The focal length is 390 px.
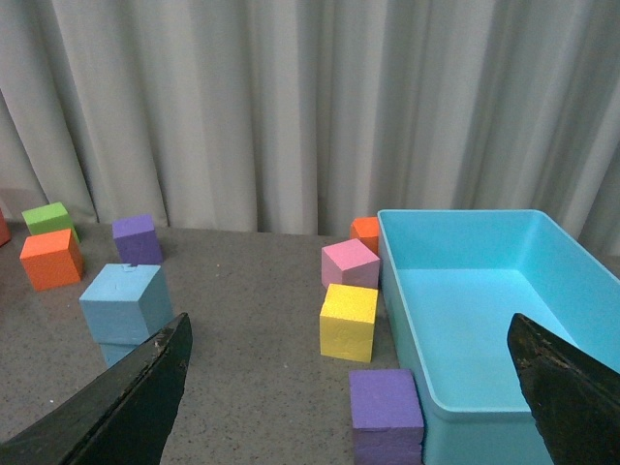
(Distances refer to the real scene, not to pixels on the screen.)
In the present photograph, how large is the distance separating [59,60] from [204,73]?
244mm

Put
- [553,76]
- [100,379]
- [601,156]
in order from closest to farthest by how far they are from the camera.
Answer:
1. [100,379]
2. [553,76]
3. [601,156]

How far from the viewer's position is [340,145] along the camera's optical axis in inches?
26.14

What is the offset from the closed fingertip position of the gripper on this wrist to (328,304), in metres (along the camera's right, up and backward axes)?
(0.013, -0.054, -0.337)

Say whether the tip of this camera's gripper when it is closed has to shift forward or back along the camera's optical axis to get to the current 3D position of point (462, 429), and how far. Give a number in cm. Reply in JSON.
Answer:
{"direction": "forward", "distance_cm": 18.9}

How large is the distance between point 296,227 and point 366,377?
0.39 m

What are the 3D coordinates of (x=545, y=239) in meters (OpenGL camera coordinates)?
(0.330, -0.003, -0.537)

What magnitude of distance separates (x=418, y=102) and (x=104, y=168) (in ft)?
1.78

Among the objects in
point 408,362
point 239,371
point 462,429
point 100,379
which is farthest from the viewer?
point 239,371

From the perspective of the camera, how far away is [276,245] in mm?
672

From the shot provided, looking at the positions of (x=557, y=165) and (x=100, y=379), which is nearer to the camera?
(x=100, y=379)

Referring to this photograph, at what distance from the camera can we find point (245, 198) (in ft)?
2.28

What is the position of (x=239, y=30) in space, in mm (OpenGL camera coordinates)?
(-105, 306, -567)

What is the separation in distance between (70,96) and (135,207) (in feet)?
0.68

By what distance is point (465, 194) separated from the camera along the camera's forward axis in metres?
0.68

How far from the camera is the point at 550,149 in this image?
60.1cm

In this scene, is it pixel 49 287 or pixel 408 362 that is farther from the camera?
pixel 49 287

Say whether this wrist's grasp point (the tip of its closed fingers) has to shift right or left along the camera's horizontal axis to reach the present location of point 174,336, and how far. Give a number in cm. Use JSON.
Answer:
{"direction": "left", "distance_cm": 3.9}

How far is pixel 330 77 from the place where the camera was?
61.5 centimetres

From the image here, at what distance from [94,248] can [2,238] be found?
16.9 centimetres

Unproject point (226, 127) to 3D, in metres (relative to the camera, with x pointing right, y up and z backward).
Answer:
(-0.136, 0.177, -0.619)

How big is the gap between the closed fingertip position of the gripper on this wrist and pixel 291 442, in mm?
317

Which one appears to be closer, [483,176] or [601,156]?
[601,156]

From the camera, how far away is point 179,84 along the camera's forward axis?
1.954 feet

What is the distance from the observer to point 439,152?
63.1cm

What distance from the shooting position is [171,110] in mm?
630

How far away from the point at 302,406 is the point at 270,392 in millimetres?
38
